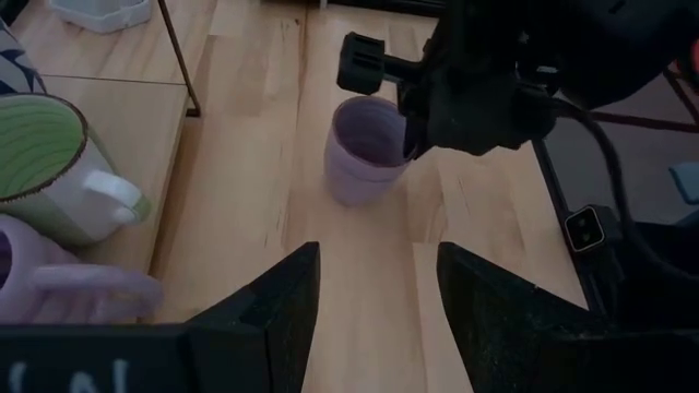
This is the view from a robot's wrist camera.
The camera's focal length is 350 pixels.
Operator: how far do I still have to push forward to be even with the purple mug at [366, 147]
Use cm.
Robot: 28.2 centimeters
